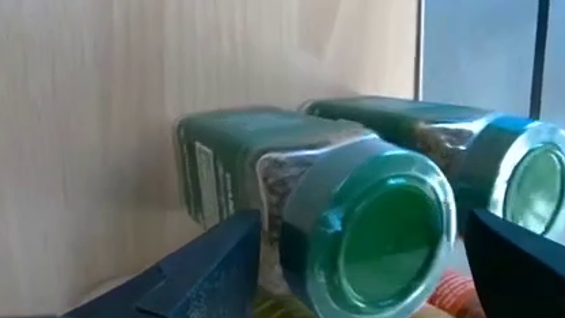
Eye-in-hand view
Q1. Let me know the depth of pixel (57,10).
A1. 6 inches

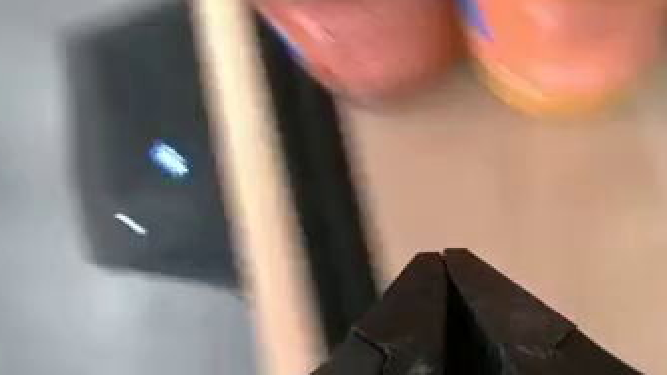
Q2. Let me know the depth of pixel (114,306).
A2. 45 inches

